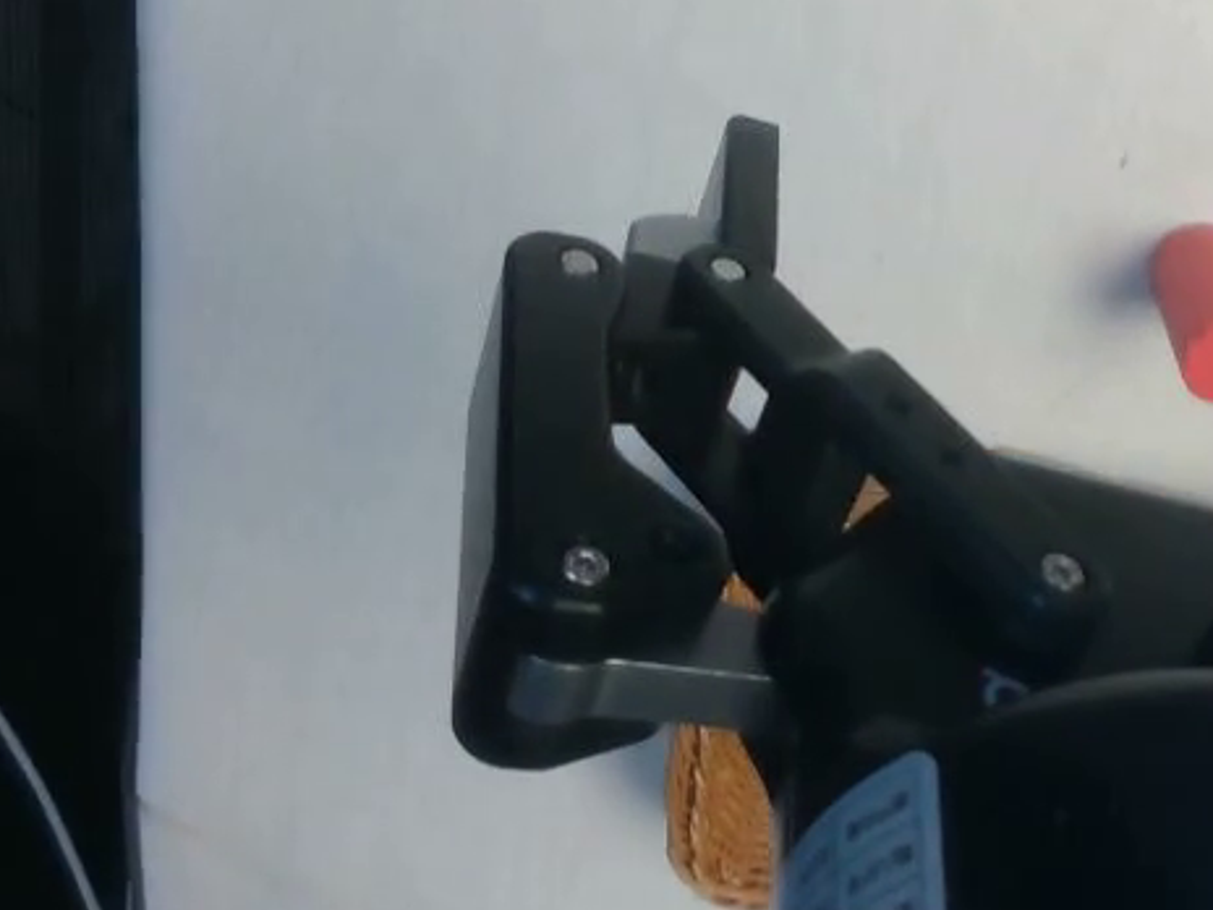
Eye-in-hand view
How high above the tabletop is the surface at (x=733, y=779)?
Its height is 4.3 centimeters.
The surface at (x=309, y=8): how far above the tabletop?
Its height is 0.0 centimeters.
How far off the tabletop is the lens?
It's 46.3 centimeters up.
